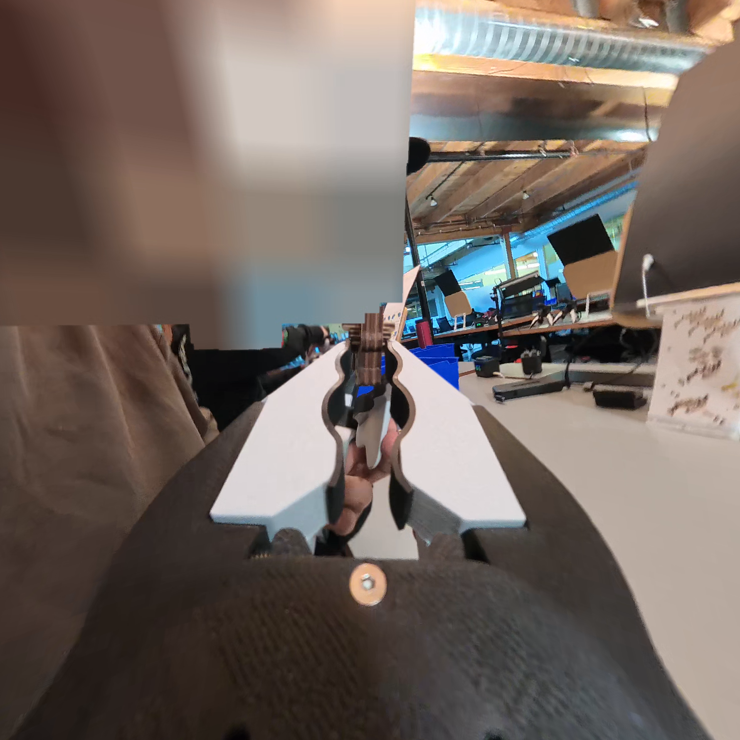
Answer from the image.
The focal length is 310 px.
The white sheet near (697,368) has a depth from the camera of 385 mm.
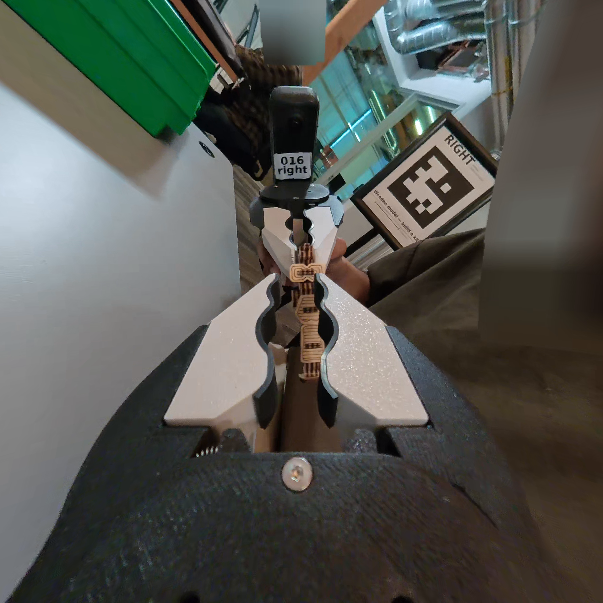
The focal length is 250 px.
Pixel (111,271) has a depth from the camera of 163 mm.
